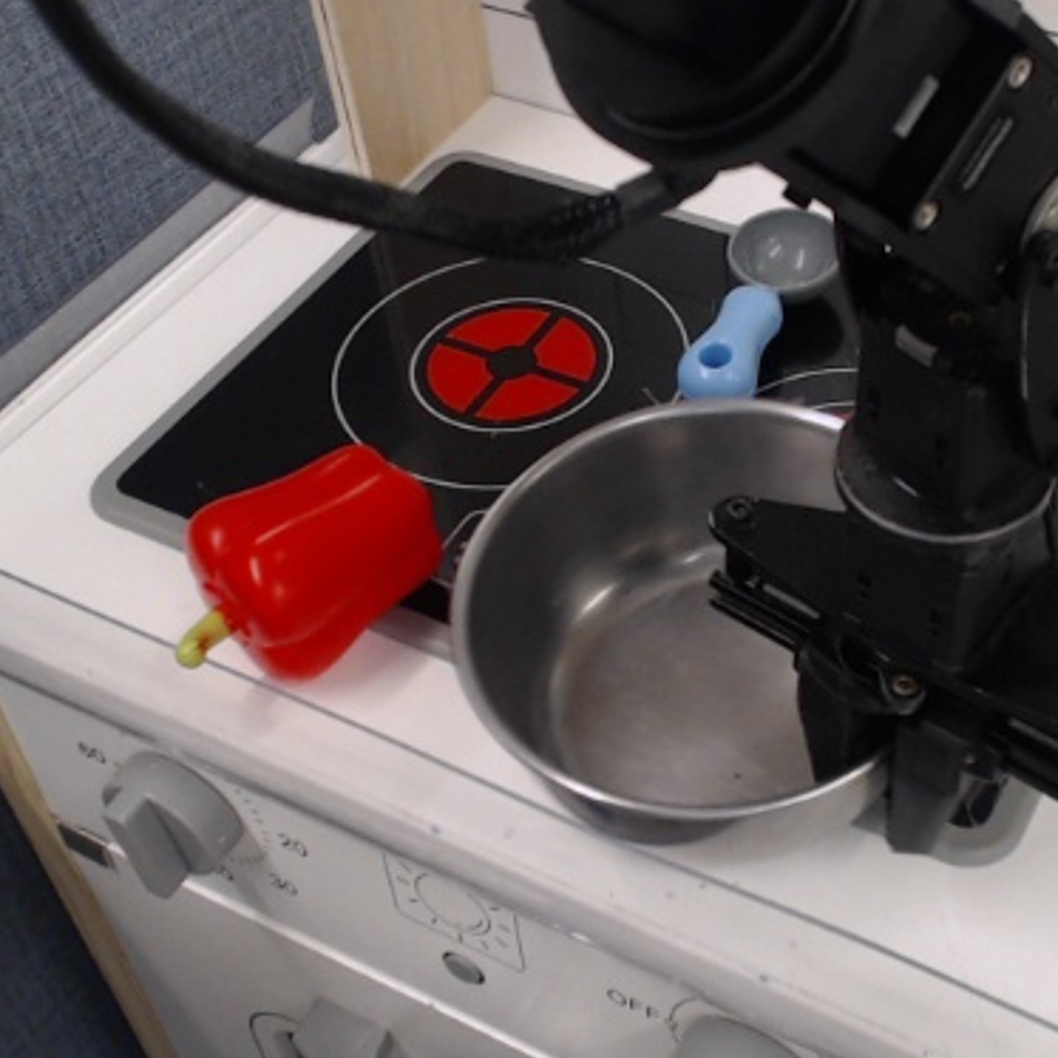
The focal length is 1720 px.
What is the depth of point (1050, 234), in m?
0.254
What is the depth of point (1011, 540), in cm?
32.4
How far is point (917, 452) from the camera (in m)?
0.302
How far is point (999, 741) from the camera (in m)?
0.350
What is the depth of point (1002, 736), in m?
0.349
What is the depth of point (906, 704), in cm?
36.3
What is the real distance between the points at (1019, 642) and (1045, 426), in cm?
7.0
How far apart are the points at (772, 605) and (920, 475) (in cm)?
7.7
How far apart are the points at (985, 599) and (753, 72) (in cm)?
16.0
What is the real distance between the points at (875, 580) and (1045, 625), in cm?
3.9
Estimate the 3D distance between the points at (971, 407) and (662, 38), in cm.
11.7
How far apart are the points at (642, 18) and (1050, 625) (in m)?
0.197
